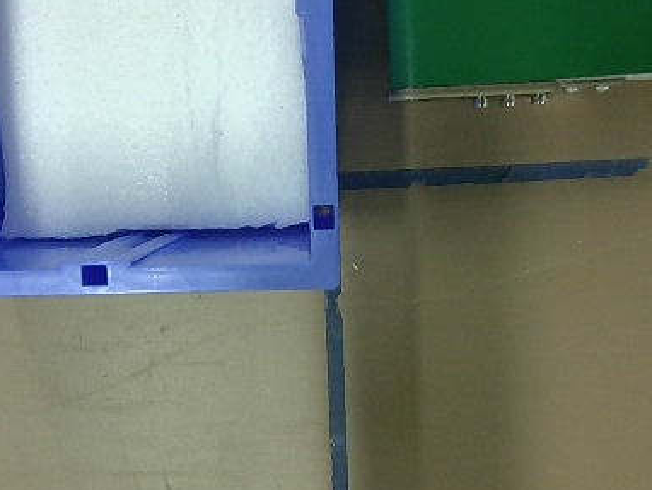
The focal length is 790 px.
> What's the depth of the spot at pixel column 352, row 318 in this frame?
Depth: 18.5 in.
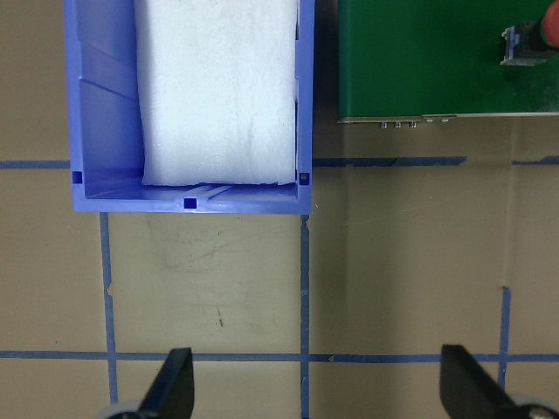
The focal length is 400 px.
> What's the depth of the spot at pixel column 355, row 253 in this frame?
Depth: 19.0 in.
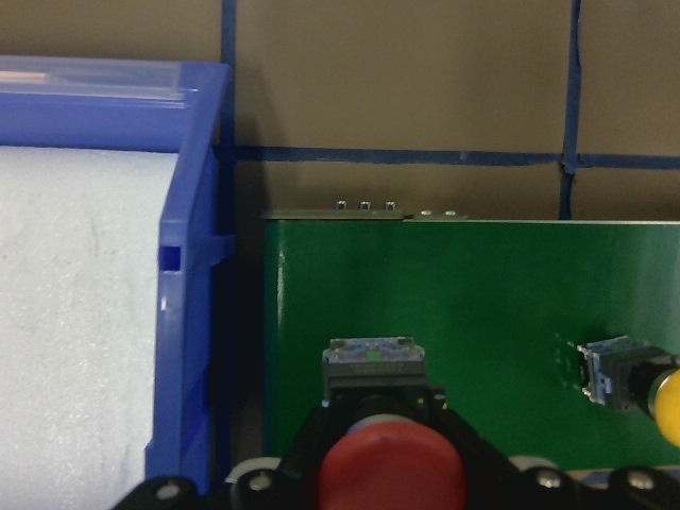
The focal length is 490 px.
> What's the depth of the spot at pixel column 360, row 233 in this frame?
Depth: 11.0 in.
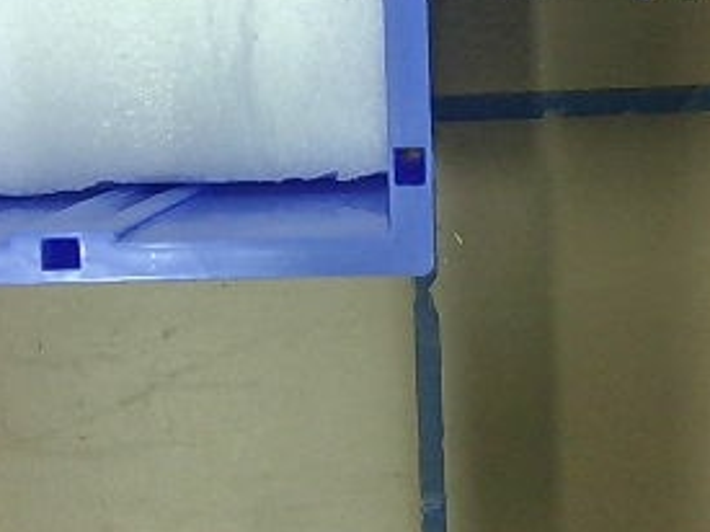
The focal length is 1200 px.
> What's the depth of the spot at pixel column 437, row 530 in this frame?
Depth: 19.0 in.
